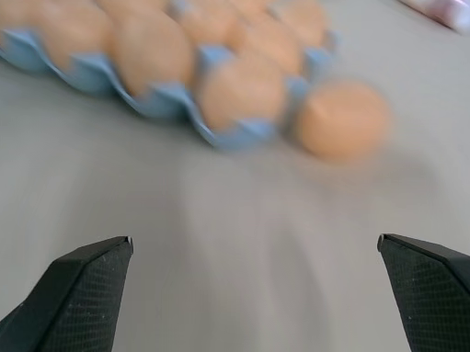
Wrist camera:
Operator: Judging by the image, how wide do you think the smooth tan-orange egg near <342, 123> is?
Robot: I'd put it at 5.3 centimeters.
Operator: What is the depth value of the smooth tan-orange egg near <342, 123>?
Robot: Close to 19.2 centimeters.
